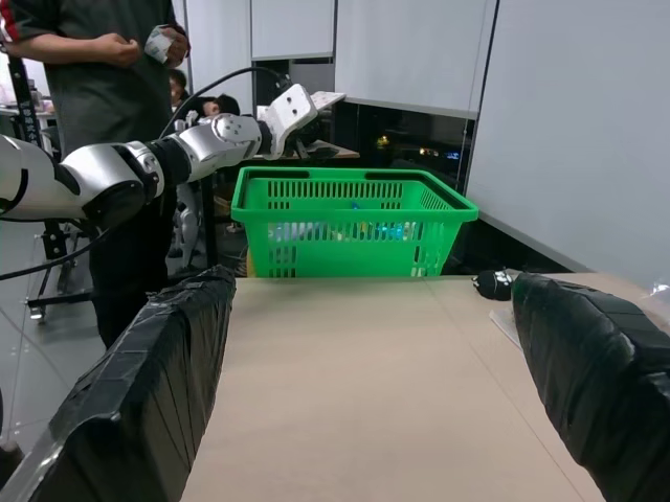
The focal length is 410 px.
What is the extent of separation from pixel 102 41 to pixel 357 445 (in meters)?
1.05

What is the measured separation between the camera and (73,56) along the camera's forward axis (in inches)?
37.45

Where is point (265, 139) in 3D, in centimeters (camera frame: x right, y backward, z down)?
(-8.4, -54.0, -14.6)

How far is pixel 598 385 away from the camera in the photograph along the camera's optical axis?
6.7 centimetres

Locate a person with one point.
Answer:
(106,74)

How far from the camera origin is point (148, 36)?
3.374 feet

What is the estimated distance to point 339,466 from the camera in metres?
0.35

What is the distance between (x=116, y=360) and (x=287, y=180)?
78.7cm

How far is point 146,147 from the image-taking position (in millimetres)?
430

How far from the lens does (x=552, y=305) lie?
0.08 metres

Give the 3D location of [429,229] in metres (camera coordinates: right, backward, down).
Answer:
(0.160, -0.656, -0.033)

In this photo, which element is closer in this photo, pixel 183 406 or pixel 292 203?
pixel 183 406

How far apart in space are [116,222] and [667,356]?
0.43 metres

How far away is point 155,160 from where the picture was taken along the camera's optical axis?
43.0 centimetres

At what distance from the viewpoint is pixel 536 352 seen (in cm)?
8.8

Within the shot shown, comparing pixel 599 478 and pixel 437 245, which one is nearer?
pixel 599 478

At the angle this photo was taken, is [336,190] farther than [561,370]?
Yes

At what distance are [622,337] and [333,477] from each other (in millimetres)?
328
